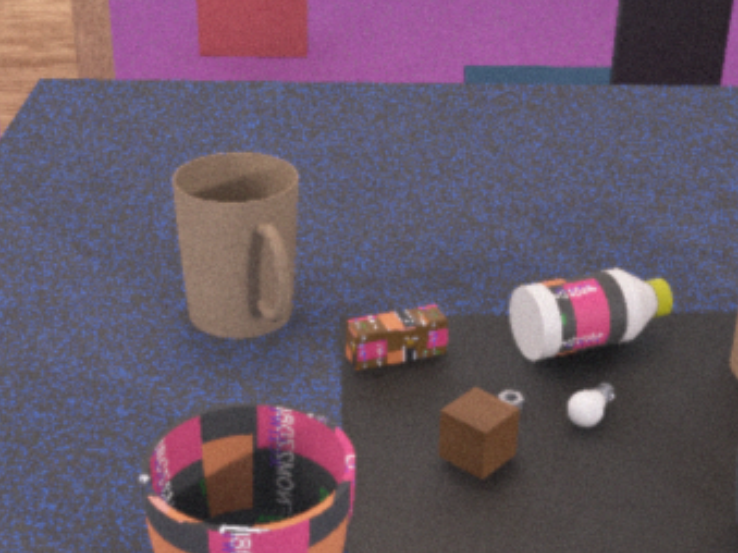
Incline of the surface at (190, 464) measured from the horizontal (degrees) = 85
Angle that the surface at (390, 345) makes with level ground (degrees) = 90
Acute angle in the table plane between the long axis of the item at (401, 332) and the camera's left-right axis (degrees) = 20
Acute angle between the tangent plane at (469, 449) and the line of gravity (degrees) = 0
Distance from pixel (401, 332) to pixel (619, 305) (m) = 0.17
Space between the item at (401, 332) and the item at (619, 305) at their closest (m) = 0.06
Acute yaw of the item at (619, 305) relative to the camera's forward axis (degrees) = 69
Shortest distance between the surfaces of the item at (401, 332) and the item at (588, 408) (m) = 0.12
